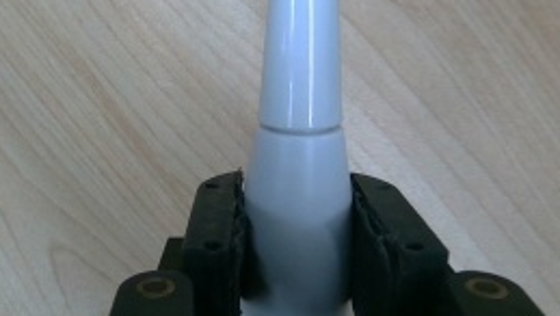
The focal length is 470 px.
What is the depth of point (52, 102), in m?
0.146
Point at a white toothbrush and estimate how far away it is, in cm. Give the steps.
Position in the image: (301, 117)
Endpoints: (245, 180), (349, 183)
Apparent size = sqrt((349 - 245)^2 + (183 - 180)^2) = 104 px
Actual size: about 1.9 cm
Distance = focal length * actual size / apparent size = 470 * 1.9 / 104 = 8.6 cm
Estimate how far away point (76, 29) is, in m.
0.144
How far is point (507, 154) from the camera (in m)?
0.145
